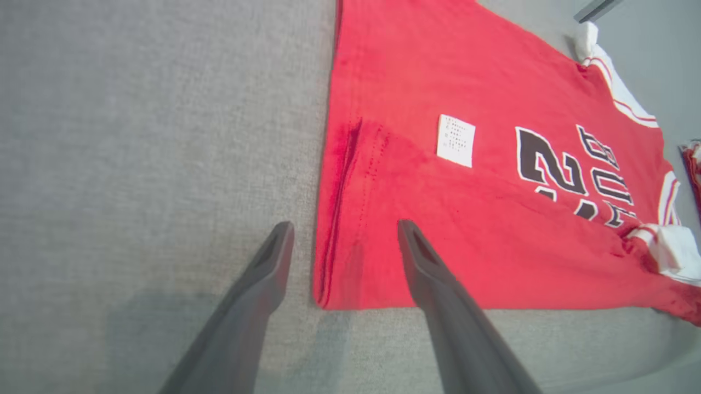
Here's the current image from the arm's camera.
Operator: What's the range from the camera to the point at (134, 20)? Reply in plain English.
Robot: The point at (134, 20) sits 4.7 inches from the camera.
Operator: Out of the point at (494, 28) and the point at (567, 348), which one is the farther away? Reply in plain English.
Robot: Of the point at (494, 28) and the point at (567, 348), the one farther from the camera is the point at (494, 28).
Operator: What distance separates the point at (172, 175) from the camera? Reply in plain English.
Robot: The scene depth at the point at (172, 175) is 4.4 inches.
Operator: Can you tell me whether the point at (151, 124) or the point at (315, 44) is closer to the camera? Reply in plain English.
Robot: Out of the point at (151, 124) and the point at (315, 44), closest to the camera is the point at (151, 124).
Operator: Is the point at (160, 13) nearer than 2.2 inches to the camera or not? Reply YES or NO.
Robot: NO
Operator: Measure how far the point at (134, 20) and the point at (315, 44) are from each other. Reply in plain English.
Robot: A straight line from the point at (134, 20) to the point at (315, 44) would be 3.4 inches long.
